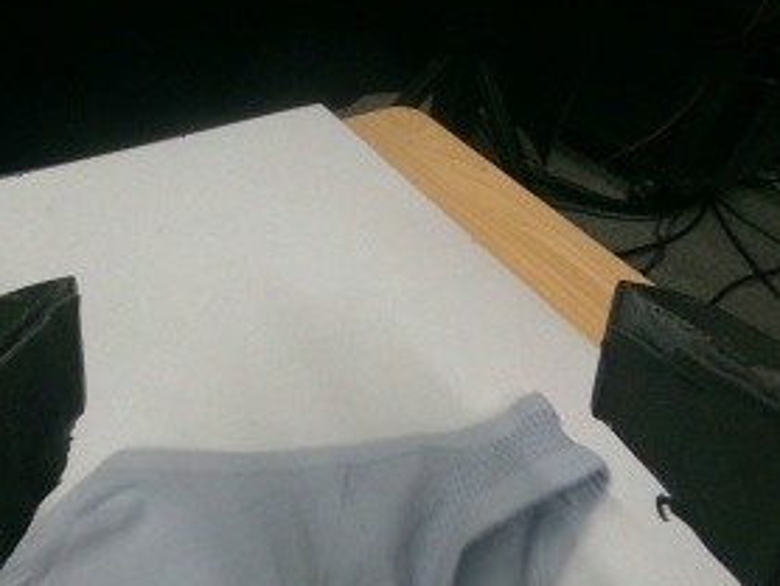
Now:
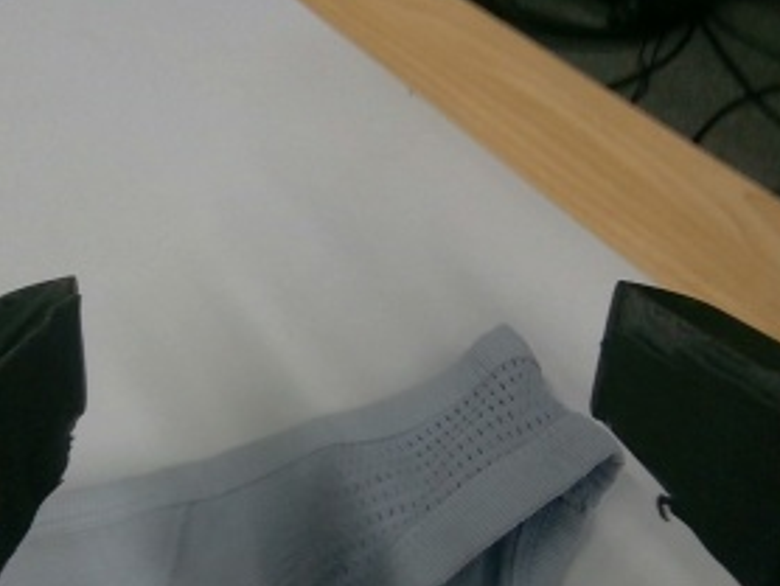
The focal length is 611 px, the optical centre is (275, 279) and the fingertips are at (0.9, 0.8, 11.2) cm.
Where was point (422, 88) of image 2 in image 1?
[478, 239]
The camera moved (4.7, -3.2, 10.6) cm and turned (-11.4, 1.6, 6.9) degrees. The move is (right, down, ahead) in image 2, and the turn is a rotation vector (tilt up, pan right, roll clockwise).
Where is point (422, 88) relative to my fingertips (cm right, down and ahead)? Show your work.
Match in image 1: (478, 239)
Lens distortion: small
Corrected for the turn = (478, 239) rotated by (11.4, -1.6, -6.9) degrees = (453, 91)
Shift in x = 453 − 422 = 31 px
Pixels from centre = 453 − 275 = 178 px
Depth = (focal length × move right − pixels from centre × move ahead) ÷ shift = (611 × 4.7 − 178 × 10.6) ÷ 31 = (2871.7 − 1886.8) ÷ 31 = 984.9 ÷ 31 = 31.8 cm
Right of the camera = (x − centre x) × depth ÷ focal length = (422 − 275) × 31.8 ÷ 611 = 7.7 cm
Down from the camera = (y − centre y) × depth ÷ focal length = (88 − 279) × 31.8 ÷ 611 = -9.9 cm
Offset = (right, down, depth) − fingertips = (7.7, -9.9, 31.8) − (0.9, 0.8, 11.2) = (6.8, -10.7, 20.6) cm
If I closed now, would that point be between the fingertips? no
